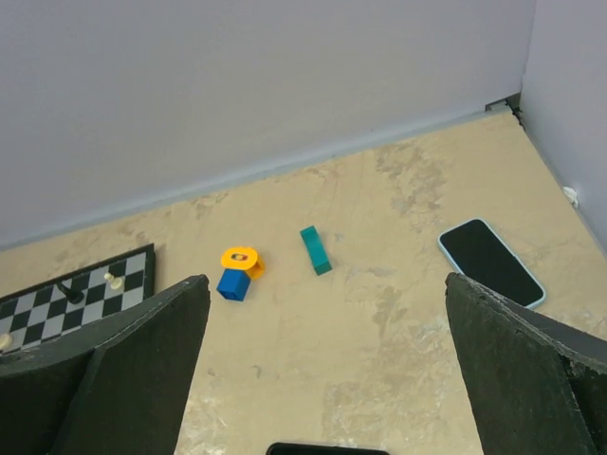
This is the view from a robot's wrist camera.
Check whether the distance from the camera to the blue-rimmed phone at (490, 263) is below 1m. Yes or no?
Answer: Yes.
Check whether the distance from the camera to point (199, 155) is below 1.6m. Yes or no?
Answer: Yes.
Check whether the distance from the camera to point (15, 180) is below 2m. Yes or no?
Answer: Yes.
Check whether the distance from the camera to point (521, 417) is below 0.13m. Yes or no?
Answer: Yes.
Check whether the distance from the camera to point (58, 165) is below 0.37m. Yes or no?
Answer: No.
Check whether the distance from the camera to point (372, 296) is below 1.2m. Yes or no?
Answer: Yes.
